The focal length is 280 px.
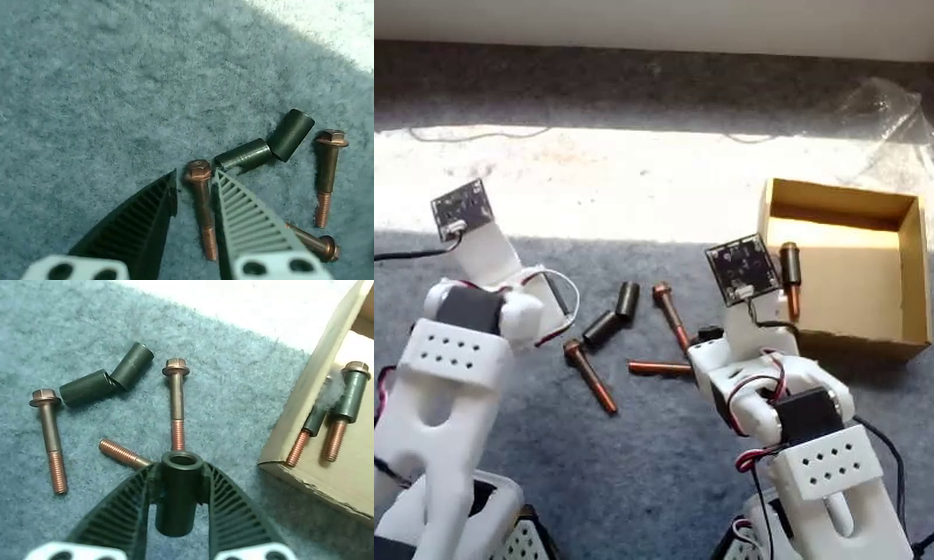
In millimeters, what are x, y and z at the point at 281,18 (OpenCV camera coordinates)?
(63, -81, 186)

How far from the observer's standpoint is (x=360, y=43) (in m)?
0.199

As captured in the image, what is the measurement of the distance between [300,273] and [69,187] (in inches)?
5.58

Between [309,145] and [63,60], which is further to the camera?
[309,145]

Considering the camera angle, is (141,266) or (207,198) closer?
(141,266)

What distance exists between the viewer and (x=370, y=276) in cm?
22.6

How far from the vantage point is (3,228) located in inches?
6.61

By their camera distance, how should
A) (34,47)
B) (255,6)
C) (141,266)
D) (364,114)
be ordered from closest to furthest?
(141,266) < (34,47) < (255,6) < (364,114)

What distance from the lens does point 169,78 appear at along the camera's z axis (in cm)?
17.6

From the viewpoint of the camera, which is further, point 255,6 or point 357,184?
point 357,184

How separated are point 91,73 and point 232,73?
0.089m

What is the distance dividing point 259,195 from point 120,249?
0.132m

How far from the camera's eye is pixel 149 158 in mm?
179

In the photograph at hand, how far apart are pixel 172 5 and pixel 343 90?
13.3 cm

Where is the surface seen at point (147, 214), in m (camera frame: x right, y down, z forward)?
(-0.015, 0.029, 0.106)

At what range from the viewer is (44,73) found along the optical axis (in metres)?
0.162

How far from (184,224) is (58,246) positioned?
81mm

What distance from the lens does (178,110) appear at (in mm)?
179

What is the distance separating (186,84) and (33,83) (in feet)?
0.297

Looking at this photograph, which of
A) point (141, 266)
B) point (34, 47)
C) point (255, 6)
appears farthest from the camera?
point (255, 6)

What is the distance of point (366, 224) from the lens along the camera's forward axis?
218 millimetres

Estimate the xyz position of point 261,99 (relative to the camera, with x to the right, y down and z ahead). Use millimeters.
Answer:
(51, -27, 190)

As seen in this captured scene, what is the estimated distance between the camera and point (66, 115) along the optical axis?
16.7 cm
